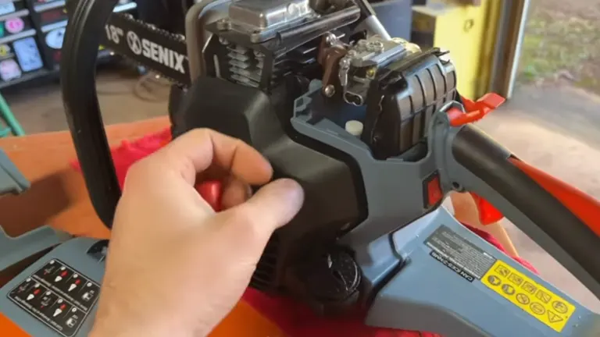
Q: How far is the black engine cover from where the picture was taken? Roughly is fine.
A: roughly 0.75 metres
